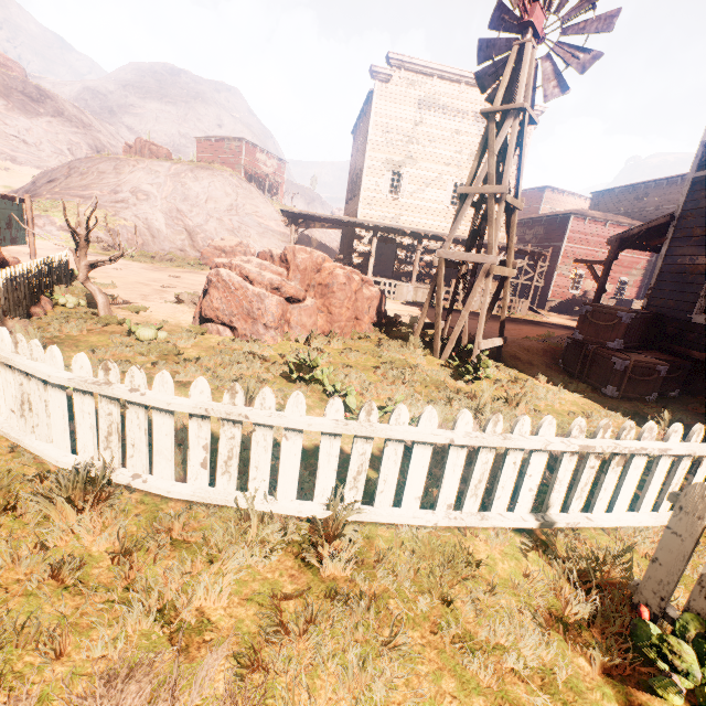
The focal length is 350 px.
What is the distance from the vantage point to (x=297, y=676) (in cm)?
174

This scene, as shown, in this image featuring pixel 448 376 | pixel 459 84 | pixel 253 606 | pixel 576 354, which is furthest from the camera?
pixel 459 84

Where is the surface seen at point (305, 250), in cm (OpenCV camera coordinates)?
(-112, -239, 827)

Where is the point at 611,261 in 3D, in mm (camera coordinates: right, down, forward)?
(7998, -2814, 10914)

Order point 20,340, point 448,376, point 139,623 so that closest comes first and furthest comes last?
point 139,623 → point 20,340 → point 448,376

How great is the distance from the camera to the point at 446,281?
22078 millimetres

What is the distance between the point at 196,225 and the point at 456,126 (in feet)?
68.8

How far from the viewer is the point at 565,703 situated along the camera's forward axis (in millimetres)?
1850

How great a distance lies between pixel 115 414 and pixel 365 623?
7.58ft

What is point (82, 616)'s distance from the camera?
188 centimetres

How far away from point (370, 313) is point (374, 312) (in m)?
0.16

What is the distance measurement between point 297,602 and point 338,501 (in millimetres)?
703

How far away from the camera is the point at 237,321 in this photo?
24.4 ft

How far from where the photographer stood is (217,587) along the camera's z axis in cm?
210

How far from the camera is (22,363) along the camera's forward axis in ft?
9.07

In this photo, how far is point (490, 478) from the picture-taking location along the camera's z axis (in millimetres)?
3266

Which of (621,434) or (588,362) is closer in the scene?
(621,434)

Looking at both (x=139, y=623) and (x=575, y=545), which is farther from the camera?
(x=575, y=545)

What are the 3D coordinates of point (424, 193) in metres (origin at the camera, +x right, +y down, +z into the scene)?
(4.39, -9.84, 21.78)

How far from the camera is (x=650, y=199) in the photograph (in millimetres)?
28734

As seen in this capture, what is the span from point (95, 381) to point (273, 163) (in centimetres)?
5756

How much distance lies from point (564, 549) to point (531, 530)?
1.44ft

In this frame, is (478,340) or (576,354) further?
(576,354)
